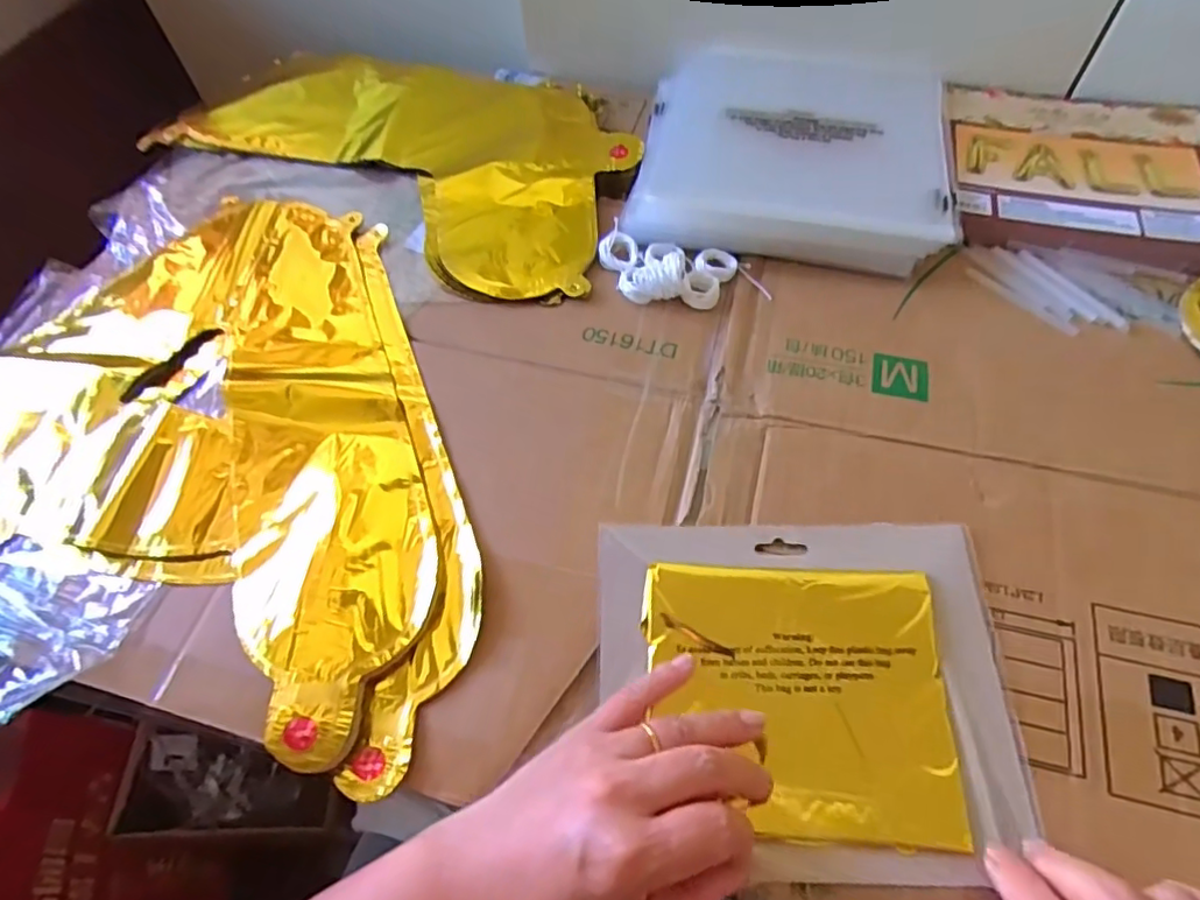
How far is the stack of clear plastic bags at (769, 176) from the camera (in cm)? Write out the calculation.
Edge pixels: (631, 189), (959, 232)
True size ≈ 25.6 cm
Apparent size = √((959 − 631)² + (232 − 189)²) = 331 px
Focal length ≈ 670 px
Depth = focal length × true size / apparent size = 670 × 25.6 / 331 = 51.8 cm
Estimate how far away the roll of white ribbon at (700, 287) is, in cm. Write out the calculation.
Edge pixels: (700, 270), (700, 310)
True size ≈ 2.7 cm
Apparent size = 310 − 270 = 40 px
Depth = focal length × true size / apparent size = 670 × 2.7 / 40 = 45.2 cm
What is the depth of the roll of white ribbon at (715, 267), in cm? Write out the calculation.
Edge pixels: (697, 254), (736, 274)
True size ≈ 3.0 cm
Apparent size = √((736 − 697)² + (274 − 254)²) = 44 px
Depth = focal length × true size / apparent size = 670 × 3.0 / 44 = 45.7 cm
